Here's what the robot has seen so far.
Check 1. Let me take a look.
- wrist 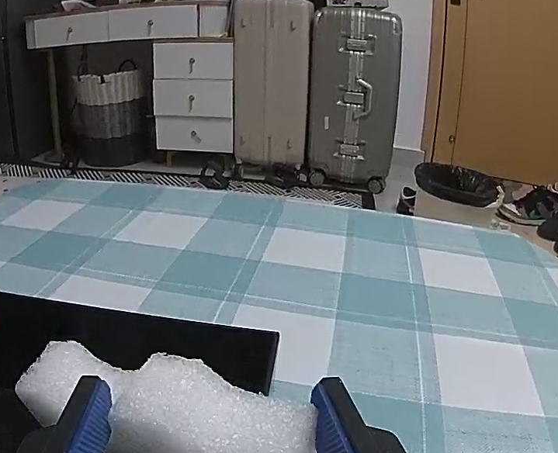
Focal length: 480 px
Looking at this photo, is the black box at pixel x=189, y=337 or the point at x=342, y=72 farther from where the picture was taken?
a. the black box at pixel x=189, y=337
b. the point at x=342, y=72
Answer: b. the point at x=342, y=72
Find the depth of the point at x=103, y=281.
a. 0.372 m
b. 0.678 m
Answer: a. 0.372 m
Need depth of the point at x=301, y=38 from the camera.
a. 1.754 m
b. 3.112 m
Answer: a. 1.754 m
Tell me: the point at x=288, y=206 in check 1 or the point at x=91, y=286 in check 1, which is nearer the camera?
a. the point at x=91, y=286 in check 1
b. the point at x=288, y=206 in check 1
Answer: a. the point at x=91, y=286 in check 1
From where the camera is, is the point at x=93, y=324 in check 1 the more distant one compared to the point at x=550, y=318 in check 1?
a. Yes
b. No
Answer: b. No
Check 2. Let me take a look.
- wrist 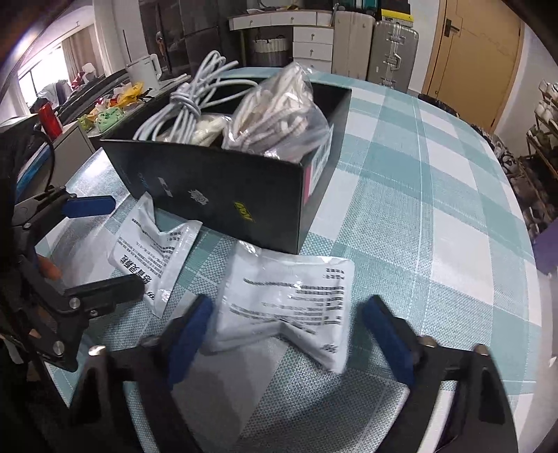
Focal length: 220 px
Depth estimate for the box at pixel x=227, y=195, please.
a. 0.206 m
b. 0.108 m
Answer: b. 0.108 m
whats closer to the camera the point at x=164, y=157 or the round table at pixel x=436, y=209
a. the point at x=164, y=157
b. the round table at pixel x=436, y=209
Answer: a. the point at x=164, y=157
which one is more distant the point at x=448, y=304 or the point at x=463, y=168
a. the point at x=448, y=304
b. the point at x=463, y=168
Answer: b. the point at x=463, y=168
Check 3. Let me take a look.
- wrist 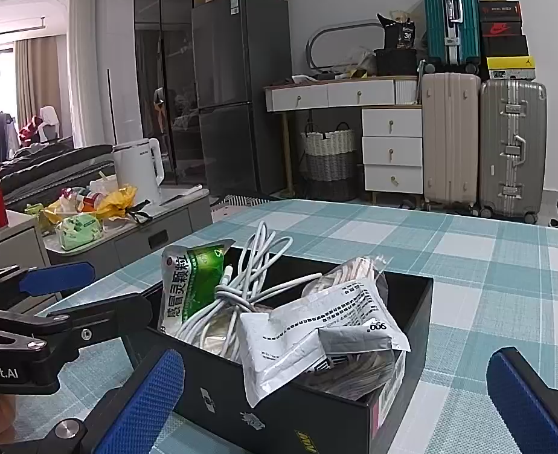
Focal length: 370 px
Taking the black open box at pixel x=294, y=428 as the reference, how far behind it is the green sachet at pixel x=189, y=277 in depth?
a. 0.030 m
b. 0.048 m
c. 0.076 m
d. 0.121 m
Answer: c. 0.076 m
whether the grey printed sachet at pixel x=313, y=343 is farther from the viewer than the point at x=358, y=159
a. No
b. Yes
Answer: a. No
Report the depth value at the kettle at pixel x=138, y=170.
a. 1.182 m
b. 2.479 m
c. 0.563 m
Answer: a. 1.182 m
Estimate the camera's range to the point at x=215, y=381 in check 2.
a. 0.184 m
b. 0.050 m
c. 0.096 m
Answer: c. 0.096 m
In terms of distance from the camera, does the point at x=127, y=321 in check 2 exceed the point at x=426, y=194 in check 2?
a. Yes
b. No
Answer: b. No
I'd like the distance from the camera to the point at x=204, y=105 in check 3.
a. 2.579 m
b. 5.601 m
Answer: a. 2.579 m
